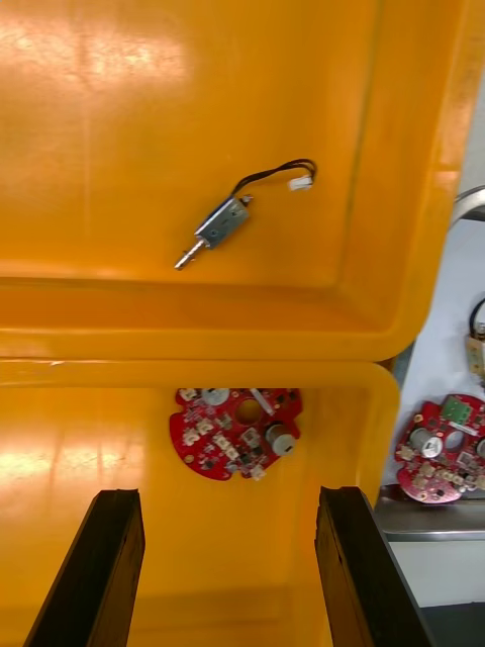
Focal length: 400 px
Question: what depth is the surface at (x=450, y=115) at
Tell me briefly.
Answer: The depth of the surface at (x=450, y=115) is 16.6 centimetres.

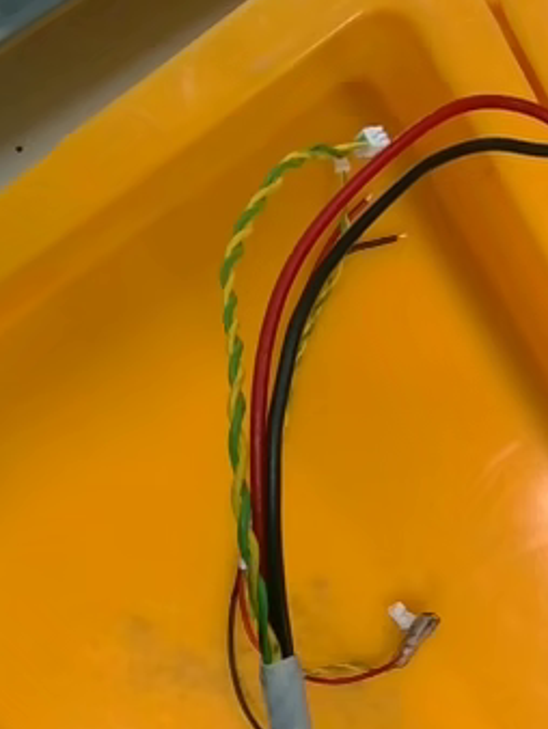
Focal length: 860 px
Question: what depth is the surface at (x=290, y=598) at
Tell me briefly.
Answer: The depth of the surface at (x=290, y=598) is 27.8 centimetres.

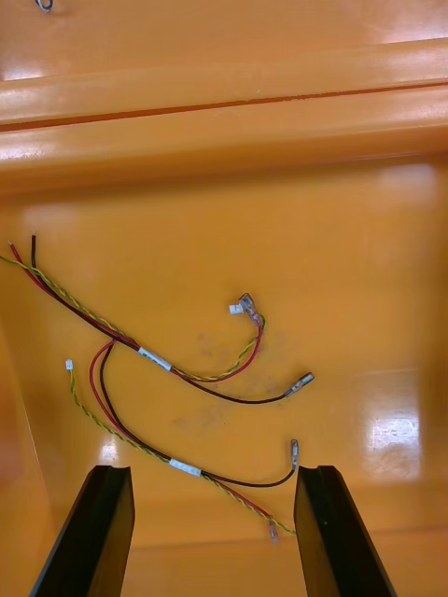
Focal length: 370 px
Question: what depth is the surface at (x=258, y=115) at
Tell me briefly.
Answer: The depth of the surface at (x=258, y=115) is 14.2 centimetres.

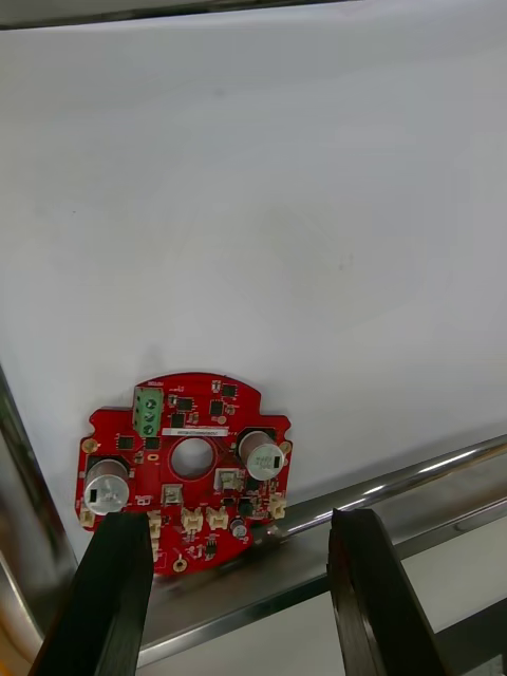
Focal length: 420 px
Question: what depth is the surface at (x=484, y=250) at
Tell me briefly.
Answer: The depth of the surface at (x=484, y=250) is 19.8 centimetres.

